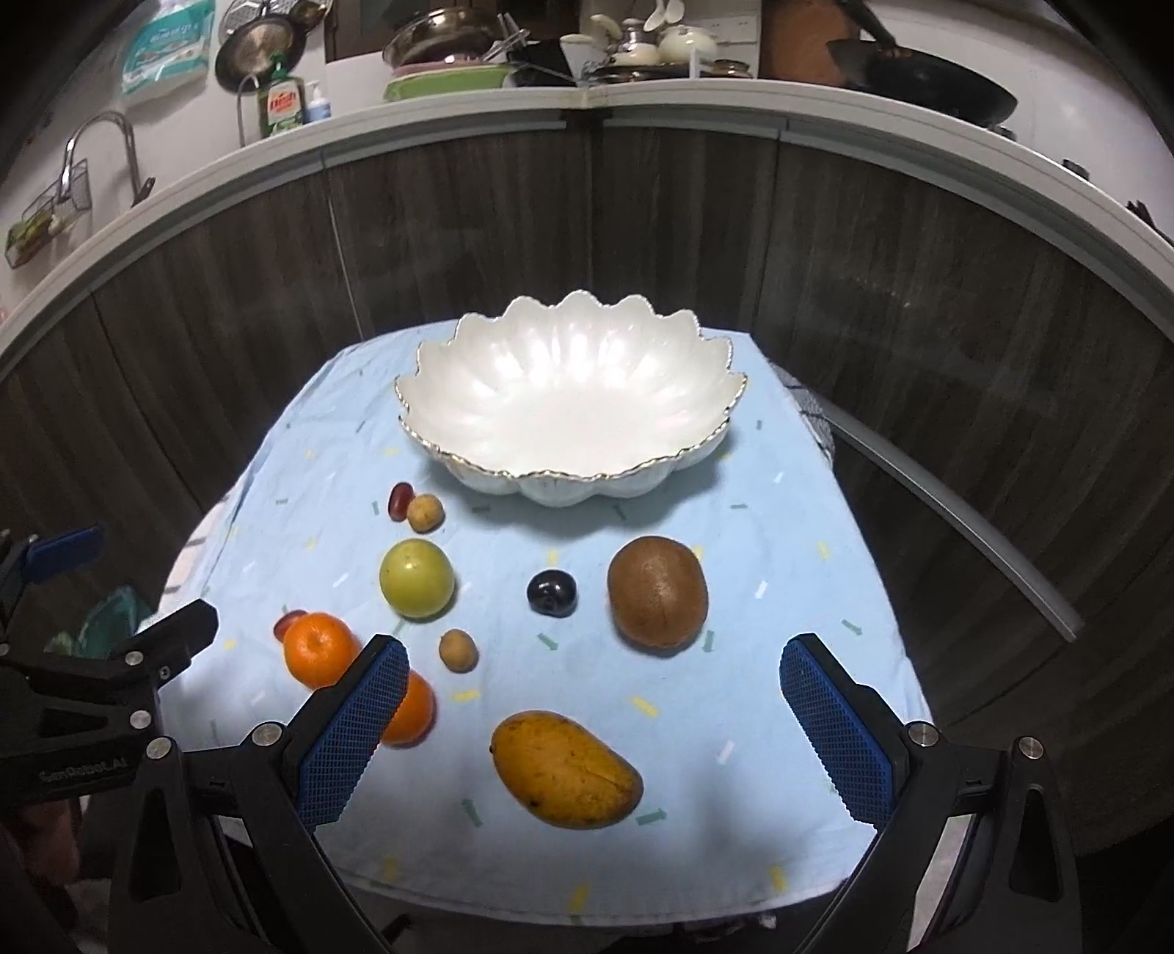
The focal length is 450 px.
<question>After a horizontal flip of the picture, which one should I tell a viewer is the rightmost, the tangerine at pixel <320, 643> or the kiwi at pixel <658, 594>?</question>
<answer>the tangerine</answer>
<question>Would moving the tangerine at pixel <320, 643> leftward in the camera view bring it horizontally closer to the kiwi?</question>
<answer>no</answer>
